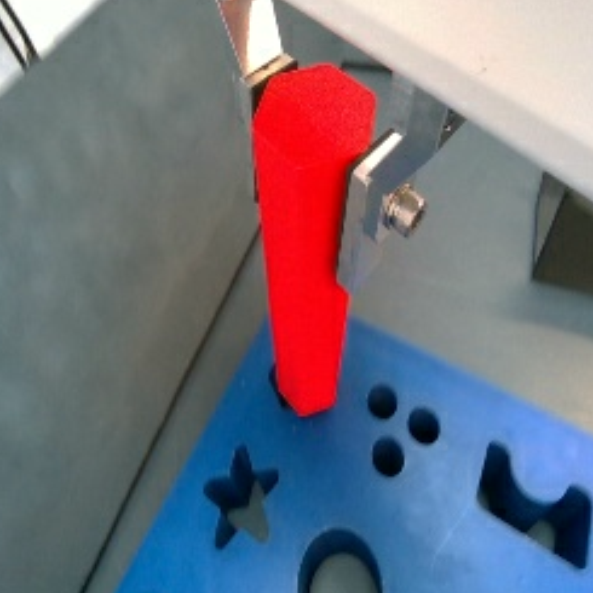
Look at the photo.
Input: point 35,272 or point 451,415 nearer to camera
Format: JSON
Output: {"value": "point 451,415"}
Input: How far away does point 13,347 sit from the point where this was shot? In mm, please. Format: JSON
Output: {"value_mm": 247}
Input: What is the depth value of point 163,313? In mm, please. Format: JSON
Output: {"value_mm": 315}
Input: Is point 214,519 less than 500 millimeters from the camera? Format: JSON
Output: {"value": true}
